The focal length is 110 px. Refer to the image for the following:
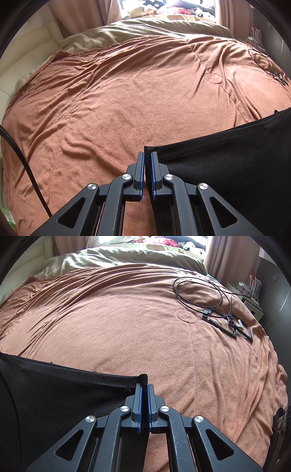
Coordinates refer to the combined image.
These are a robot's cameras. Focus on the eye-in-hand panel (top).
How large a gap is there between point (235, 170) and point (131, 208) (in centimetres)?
13.8

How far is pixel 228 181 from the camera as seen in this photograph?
94mm

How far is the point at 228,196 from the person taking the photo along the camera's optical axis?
0.09m

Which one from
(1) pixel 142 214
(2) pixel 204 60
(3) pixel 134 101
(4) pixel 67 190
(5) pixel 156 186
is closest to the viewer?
(5) pixel 156 186

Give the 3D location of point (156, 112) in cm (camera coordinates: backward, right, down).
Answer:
(-20.2, 1.9, -2.3)

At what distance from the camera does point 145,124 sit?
18.9 cm

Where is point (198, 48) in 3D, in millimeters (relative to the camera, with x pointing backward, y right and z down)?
(-326, 205, -306)

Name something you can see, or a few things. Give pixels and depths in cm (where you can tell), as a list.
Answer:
- orange-brown blanket (136, 90): 25.4 cm
- black mesh garment (227, 160)
- black cord (20, 157)

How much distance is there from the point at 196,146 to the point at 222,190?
2.66 inches

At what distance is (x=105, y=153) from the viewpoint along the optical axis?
0.540ft

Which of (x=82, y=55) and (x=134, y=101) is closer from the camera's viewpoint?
(x=134, y=101)

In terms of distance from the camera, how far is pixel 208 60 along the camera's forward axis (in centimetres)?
28.1

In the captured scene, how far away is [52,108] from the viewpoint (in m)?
0.27

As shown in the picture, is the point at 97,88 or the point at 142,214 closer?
the point at 142,214

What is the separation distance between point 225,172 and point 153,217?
101 mm

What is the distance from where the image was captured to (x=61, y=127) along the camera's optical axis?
9.10 inches

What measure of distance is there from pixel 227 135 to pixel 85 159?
0.735 ft

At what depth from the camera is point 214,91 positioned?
21.1cm
